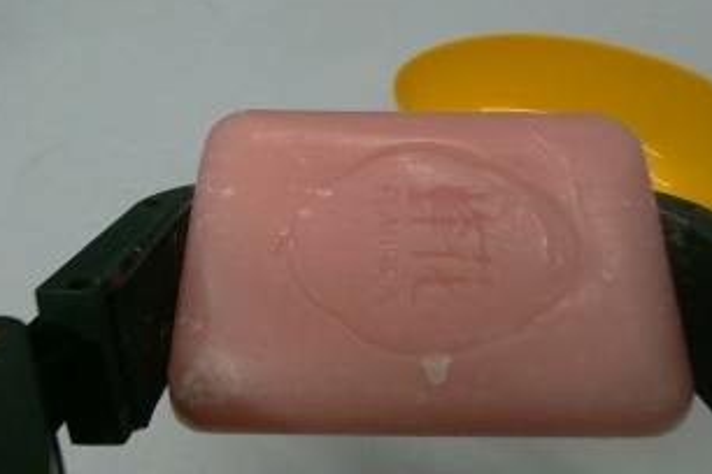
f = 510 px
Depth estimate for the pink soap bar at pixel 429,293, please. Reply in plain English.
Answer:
The range from the camera to the pink soap bar at pixel 429,293 is 0.072 m.
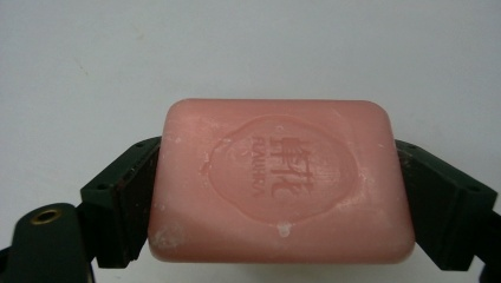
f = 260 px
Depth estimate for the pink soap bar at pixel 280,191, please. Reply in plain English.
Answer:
The range from the camera to the pink soap bar at pixel 280,191 is 0.074 m.
